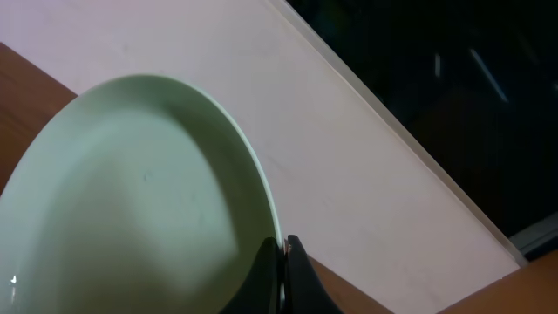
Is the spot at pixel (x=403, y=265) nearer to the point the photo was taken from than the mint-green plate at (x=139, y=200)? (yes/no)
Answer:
No
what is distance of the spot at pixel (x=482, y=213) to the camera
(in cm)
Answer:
About 67.4 centimetres
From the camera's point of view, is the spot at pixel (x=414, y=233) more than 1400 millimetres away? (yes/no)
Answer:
No
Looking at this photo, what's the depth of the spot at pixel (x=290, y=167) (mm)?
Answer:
About 592 millimetres
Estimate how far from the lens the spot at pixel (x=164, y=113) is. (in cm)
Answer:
About 14.1 centimetres
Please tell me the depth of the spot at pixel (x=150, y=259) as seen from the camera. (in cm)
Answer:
About 13.6 centimetres
